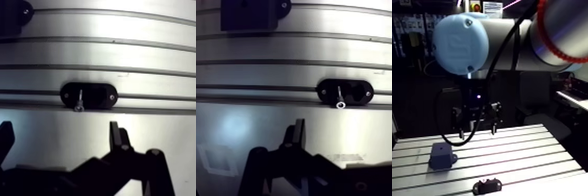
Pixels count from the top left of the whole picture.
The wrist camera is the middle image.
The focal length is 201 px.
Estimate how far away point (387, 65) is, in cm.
35.4
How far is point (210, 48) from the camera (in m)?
0.332
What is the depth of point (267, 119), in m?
0.377
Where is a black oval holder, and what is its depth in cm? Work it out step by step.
Position in the image: (345, 93)
Edge pixels: (317, 92), (373, 92)
Span in the image = 373 - 317 = 56 px
Real span ≈ 10.5 cm
Depth = focal length × real span / span in the image = 201 × 10.5 / 56 = 37.7 cm
